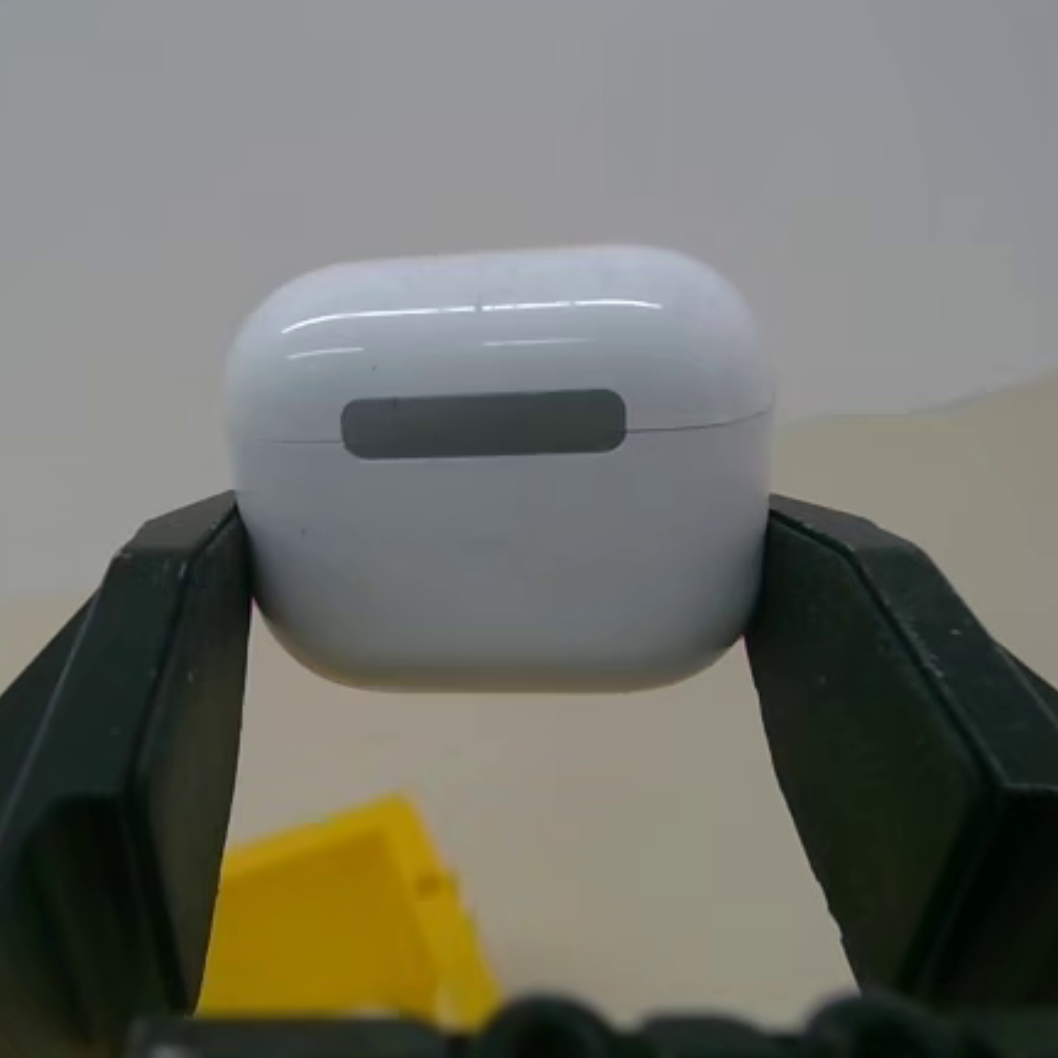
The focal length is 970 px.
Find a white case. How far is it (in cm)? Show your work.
Pixel: (500, 456)
Endpoints: (236, 468), (767, 468)
Apparent span = 767 - 236 = 531 px
Physical span: about 4.7 cm
Depth = focal length * physical span / apparent span = 970 * 4.7 / 531 = 8.6 cm
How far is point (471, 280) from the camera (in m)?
0.085
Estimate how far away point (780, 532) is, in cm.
8.5
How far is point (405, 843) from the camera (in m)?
0.244
